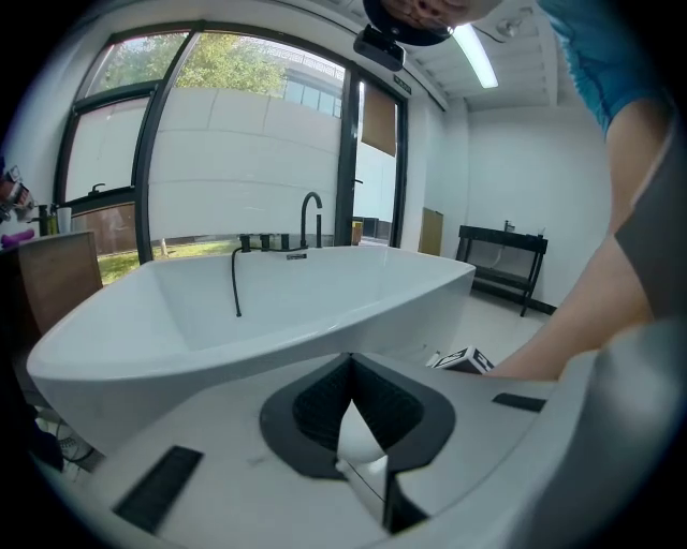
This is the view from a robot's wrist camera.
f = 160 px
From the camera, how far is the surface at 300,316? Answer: That's 0.881 m.
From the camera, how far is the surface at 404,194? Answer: That's 2.000 m.
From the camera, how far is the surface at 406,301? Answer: That's 0.304 m.
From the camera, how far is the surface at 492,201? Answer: That's 1.704 m.
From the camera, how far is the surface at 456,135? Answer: That's 1.710 m.
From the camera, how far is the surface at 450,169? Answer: That's 1.940 m.
